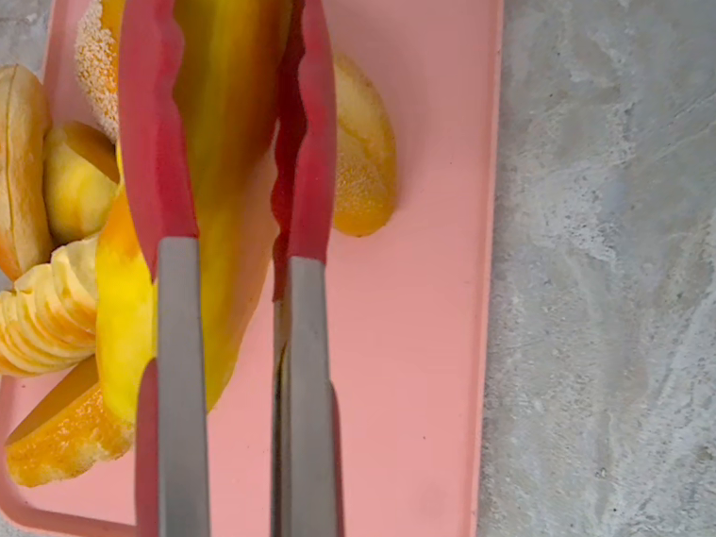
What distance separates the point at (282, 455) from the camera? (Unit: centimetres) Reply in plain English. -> In camera coordinates, the point at (282, 455) has a depth of 9.3 centimetres.
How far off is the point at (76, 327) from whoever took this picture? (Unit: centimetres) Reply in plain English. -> The point at (76, 327) sits 26.5 centimetres from the camera.
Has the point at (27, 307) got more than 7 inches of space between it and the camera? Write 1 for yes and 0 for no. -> 1
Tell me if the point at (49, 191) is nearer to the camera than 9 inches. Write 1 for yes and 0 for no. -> 0
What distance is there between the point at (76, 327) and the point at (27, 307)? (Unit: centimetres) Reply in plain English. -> The distance separating the point at (76, 327) and the point at (27, 307) is roughly 2.7 centimetres.
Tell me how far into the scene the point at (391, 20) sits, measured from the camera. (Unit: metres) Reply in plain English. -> The distance between the lens and the point at (391, 20) is 0.366 metres.
